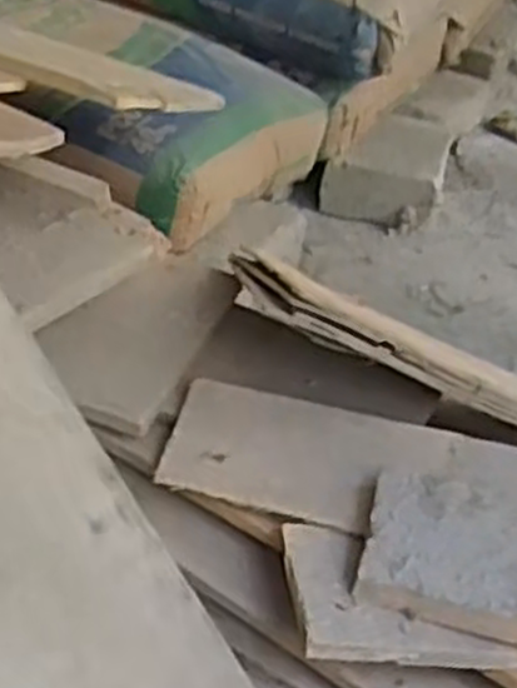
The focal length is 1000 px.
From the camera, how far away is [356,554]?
67.1 centimetres

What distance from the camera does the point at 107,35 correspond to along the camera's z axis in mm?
1158

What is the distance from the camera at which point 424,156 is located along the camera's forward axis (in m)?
1.329

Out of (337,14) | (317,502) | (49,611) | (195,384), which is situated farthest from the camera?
(337,14)

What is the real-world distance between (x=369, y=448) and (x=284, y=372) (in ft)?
0.394

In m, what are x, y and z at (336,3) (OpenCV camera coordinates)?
(0.085, -0.387, 1.189)

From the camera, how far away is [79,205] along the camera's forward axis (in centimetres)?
81.8

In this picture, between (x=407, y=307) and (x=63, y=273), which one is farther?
(x=407, y=307)

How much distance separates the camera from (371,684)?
2.133 ft

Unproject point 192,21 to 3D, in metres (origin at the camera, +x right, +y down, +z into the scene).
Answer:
(-0.085, -0.396, 1.264)

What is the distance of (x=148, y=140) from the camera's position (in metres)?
0.982

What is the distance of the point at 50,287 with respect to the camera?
724 mm

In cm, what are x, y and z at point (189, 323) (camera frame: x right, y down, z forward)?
(-5.9, -1.7, 85.0)

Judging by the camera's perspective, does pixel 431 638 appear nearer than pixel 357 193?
Yes

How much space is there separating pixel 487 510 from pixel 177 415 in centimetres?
23.6

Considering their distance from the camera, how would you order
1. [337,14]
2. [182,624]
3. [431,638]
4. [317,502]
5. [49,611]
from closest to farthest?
[49,611], [182,624], [431,638], [317,502], [337,14]

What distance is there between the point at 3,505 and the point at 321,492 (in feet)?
1.142

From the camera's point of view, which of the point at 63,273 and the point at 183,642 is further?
the point at 63,273

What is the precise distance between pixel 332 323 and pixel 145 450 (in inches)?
6.47

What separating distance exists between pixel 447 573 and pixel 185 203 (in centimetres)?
46.1

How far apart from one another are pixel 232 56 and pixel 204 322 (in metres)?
0.472

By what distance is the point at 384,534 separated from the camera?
2.189 feet

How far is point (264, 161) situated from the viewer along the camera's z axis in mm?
1084
